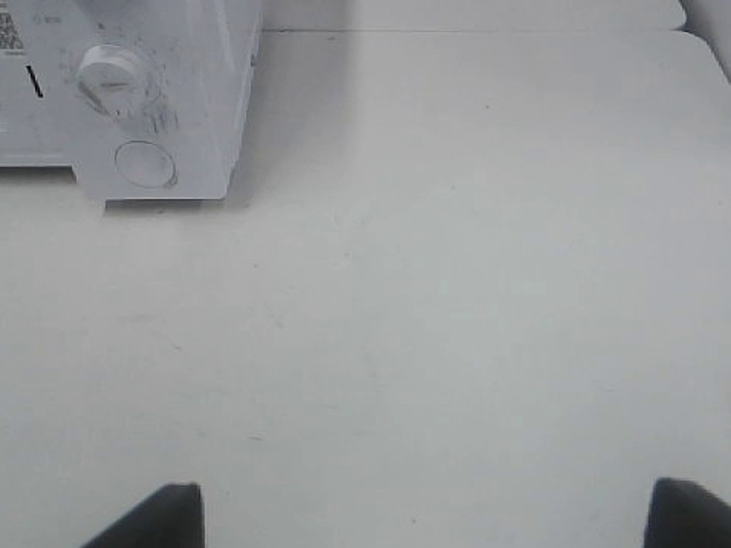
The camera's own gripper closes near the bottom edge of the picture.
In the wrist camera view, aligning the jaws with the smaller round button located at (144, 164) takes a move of 16.8 cm to the left and 0.2 cm up.
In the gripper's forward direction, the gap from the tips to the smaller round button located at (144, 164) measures 39.2 cm.
